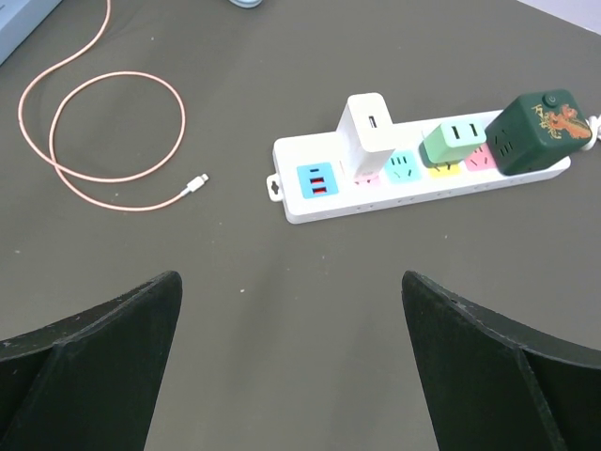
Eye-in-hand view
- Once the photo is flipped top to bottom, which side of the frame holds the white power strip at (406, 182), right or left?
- Right.
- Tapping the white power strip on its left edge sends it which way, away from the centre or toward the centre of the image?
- Away from the centre.
